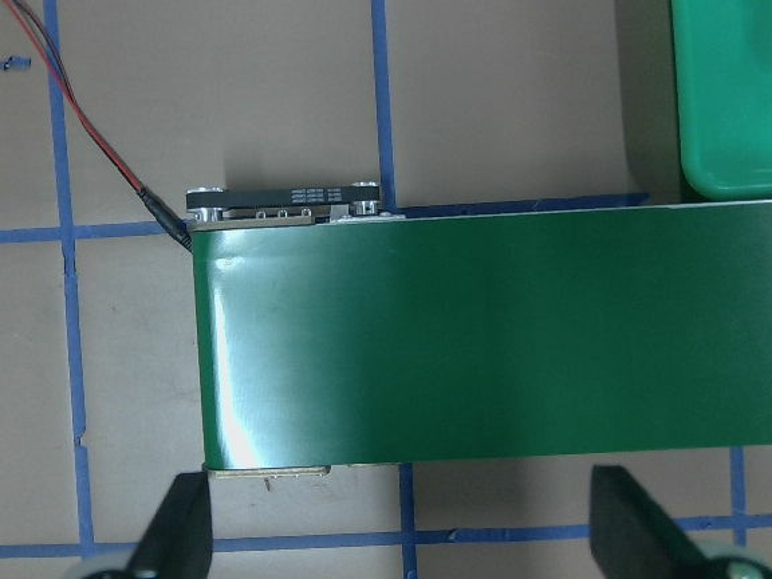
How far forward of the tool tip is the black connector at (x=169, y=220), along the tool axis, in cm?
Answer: 29.8 cm.
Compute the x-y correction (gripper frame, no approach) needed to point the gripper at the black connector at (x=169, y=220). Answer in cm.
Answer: Left 14.4 cm; up 5.3 cm.
